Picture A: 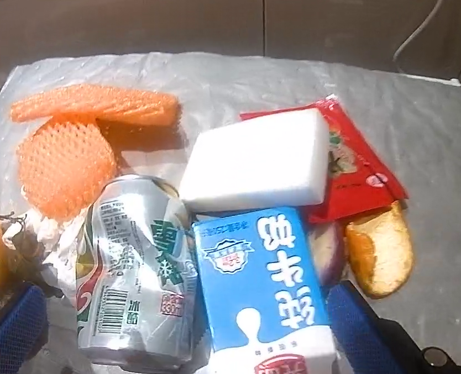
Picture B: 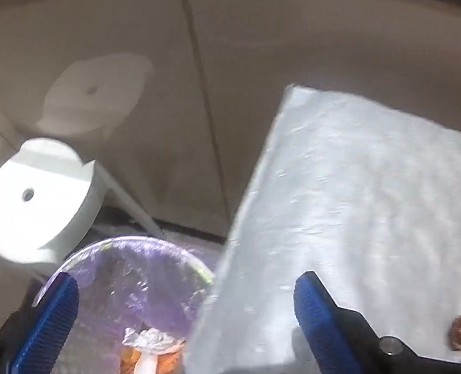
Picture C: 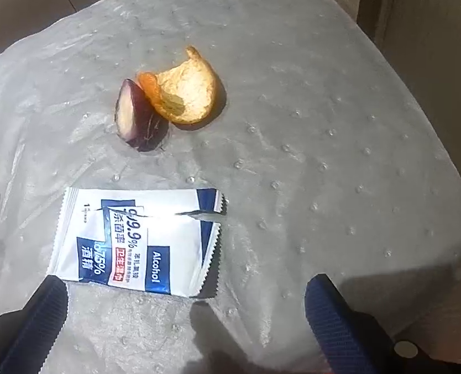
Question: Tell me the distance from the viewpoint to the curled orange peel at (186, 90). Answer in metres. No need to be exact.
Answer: Roughly 0.24 m.

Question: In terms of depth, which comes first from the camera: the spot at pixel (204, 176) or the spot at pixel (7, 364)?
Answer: The spot at pixel (7, 364).

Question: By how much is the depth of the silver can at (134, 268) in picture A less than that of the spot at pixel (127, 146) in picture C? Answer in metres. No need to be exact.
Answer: 0.06 m.

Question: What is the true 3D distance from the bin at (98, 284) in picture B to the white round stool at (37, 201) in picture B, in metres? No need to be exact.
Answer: Roughly 0.29 m.

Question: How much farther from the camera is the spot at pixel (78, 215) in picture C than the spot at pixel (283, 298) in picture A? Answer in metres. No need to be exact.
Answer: 0.05 m.

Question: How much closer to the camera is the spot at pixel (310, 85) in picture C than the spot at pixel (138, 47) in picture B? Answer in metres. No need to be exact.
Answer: 0.16 m.

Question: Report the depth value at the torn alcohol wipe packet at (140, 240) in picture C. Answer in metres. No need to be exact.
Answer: Roughly 0.21 m.

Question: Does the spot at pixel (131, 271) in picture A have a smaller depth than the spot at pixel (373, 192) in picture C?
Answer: Yes.

